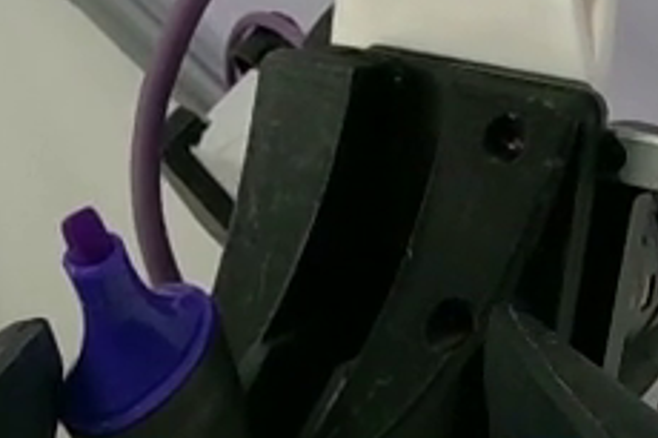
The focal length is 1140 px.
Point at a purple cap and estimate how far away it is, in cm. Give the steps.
Position in the image: (144, 333)
Endpoints: (84, 322), (213, 322)
Apparent span = 213 - 84 = 129 px
True span ≈ 1.8 cm
Depth = focal length · true span / apparent span = 1140 · 1.8 / 129 = 15.9 cm
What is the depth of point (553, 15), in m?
0.215
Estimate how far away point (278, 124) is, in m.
0.215
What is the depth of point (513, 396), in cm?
13.2
